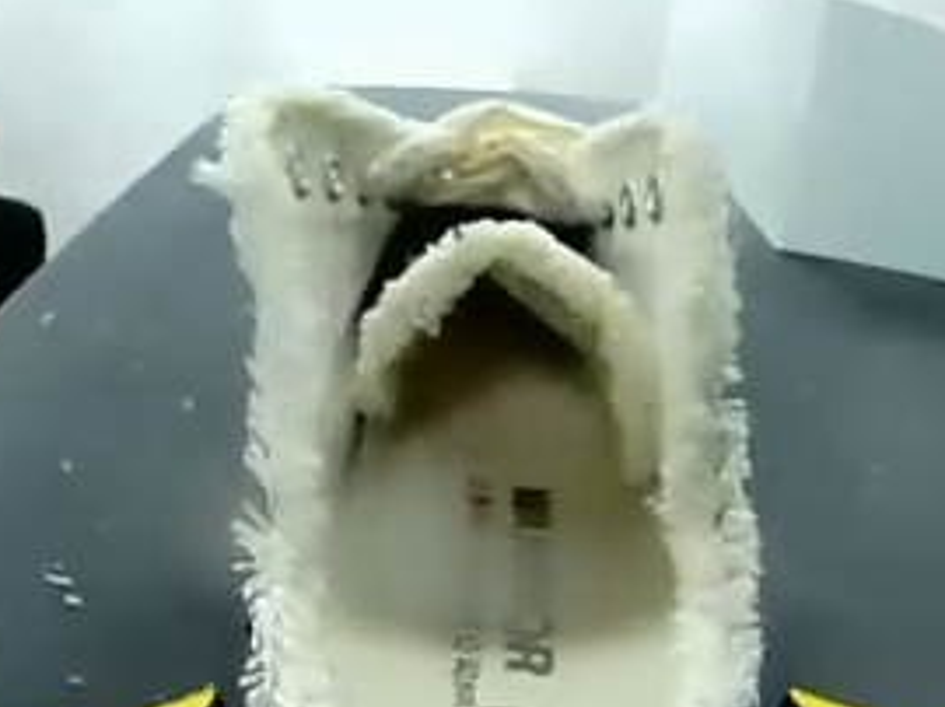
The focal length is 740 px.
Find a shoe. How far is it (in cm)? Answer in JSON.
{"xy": [495, 537], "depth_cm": 13.9}
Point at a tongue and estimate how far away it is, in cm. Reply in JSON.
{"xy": [519, 257], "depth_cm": 12.3}
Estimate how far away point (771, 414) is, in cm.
23.4
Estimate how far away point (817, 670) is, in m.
0.151
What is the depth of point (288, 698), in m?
0.082
